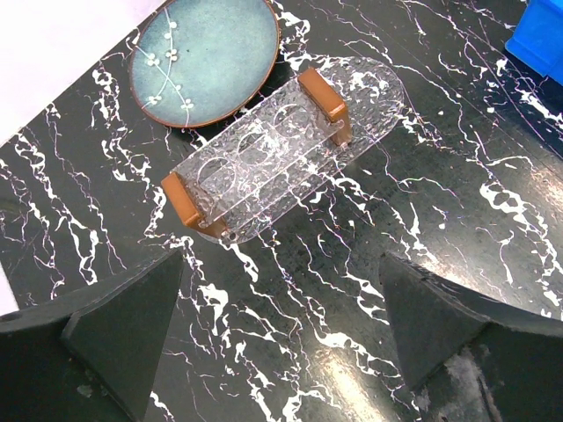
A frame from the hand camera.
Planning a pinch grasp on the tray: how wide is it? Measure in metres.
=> 0.111m.
